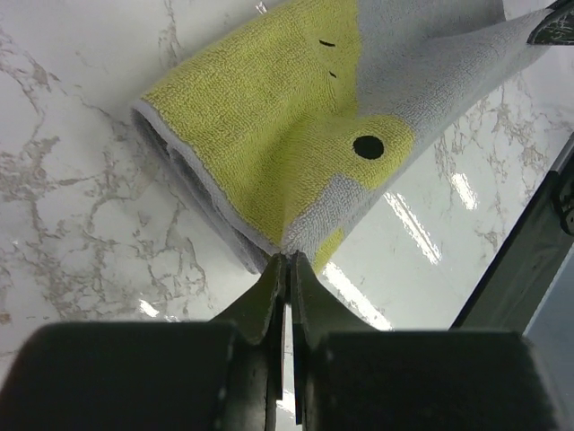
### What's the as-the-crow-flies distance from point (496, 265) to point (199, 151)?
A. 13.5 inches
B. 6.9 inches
A

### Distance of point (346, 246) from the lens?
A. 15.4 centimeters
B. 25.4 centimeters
B

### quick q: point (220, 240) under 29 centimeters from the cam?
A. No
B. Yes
B

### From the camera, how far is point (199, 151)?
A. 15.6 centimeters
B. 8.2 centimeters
A

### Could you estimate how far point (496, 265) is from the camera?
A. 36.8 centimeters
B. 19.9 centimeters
A

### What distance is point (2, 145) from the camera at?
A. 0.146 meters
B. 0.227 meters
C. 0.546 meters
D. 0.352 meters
A

